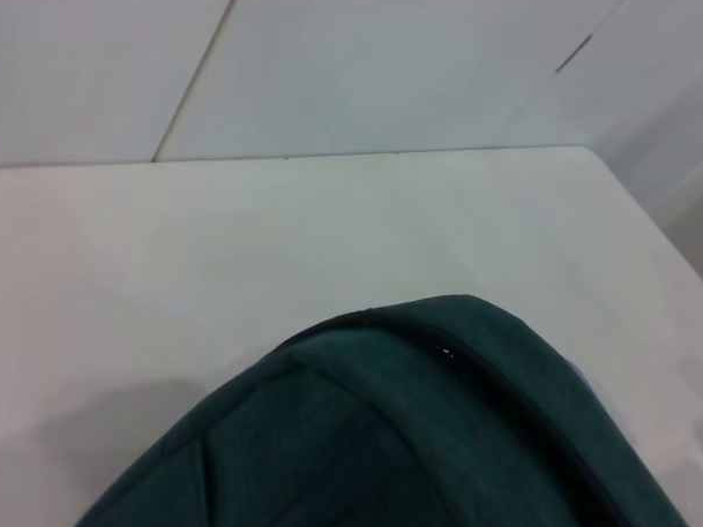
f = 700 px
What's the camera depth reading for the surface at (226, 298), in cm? 43.2
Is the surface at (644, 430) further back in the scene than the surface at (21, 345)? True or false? True
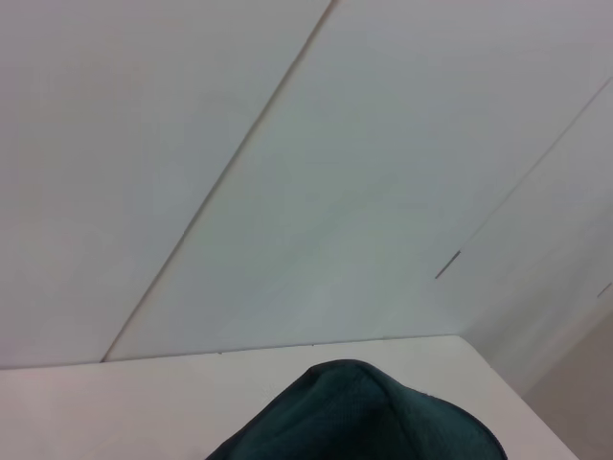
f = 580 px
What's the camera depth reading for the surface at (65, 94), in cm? 26.7
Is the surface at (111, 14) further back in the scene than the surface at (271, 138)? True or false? False
